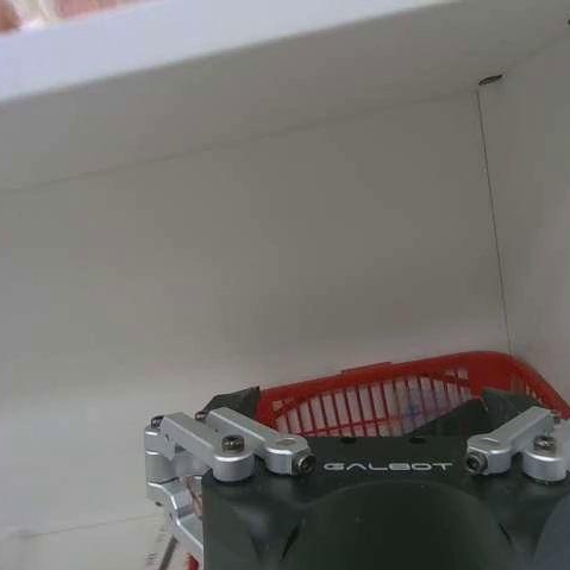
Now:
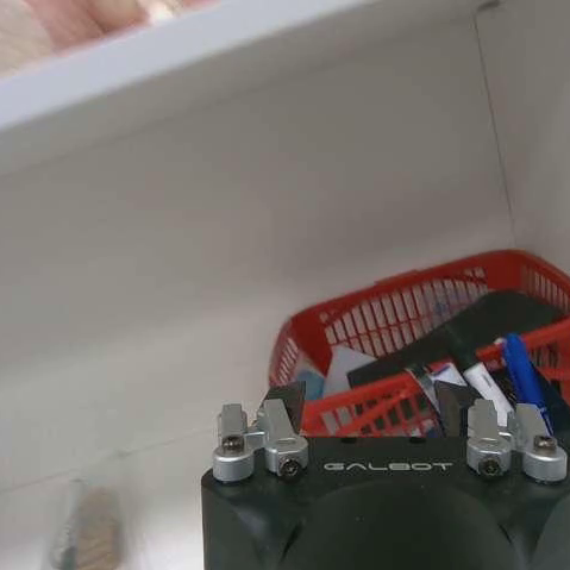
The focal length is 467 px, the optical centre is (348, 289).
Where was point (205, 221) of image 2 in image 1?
[157, 279]
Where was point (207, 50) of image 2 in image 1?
[74, 71]
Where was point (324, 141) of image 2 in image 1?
[299, 206]
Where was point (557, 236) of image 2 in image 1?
[552, 348]
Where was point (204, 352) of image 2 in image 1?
[137, 426]
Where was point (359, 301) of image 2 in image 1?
[320, 391]
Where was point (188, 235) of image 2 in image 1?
[136, 291]
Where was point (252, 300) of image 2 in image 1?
[200, 373]
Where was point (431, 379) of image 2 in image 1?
hidden
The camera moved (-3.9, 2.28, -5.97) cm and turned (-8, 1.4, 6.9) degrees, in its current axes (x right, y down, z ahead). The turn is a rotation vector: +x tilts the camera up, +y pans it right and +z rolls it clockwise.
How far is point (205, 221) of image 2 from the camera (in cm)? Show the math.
In image 1: (157, 279)
Lens distortion: small
With the camera's turn undone = (157, 279) rotated by (8, -1.4, -6.9) degrees = (138, 237)
Shift in x = 138 - 205 = -67 px
Pixels from centre = 138 - 348 = -210 px
Depth = (focal length · move right - pixels from centre · move ahead) / shift = (467 · (-3.9) - (-210) · (-5.97)) / (-67) = (-1821.3 - 1253.7) / (-67) = -3075 / (-67) = 45.9 cm
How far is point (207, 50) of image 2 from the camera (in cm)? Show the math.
In image 1: (74, 71)
Lens distortion: small
With the camera's turn undone = (74, 71) rotated by (8, -1.4, -6.9) degrees = (6, 21)
Shift in x = 6 - 207 = -201 px
Pixels from centre = 6 - 348 = -342 px
Depth = (focal length · move right - pixels from centre · move ahead) / shift = (467 · (-3.9) - (-342) · (-5.97)) / (-201) = (-1821.3 - 2041.74) / (-201) = -3863.04 / (-201) = 19.2 cm
